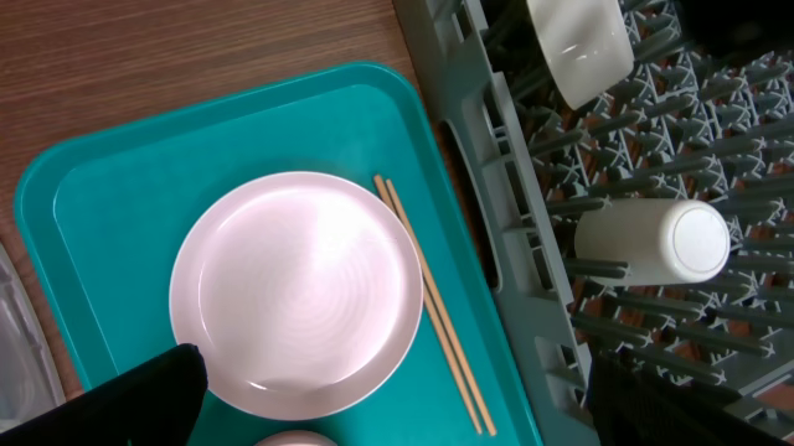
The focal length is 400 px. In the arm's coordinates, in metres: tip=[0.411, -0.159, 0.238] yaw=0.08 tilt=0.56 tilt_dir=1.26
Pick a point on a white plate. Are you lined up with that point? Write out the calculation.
White plate: pixel (295, 302)
Where the gripper would land: (327, 283)
Offset right in the image ≈ -0.024 m
Offset up in the image ≈ -0.015 m
Image right, in the arm's axes = (cos(yaw), sin(yaw)) = (cos(0.08), sin(0.08)) = (0.997, 0.080)
Image up, in the arm's axes = (-sin(yaw), cos(yaw)) = (-0.080, 0.997)
Move = offset right × image right + offset up × image up = -0.024 × (0.997, 0.080) + (-0.015) × (-0.080, 0.997) = (-0.023, -0.017) m
New position = tip + move = (0.411, -0.159) + (-0.023, -0.017) = (0.388, -0.176) m
Distance to move = √((-0.023)² + (-0.017)²) = 0.029 m
Lined up (within 0.02 m)? 0.029 ≥ 0.02, so no
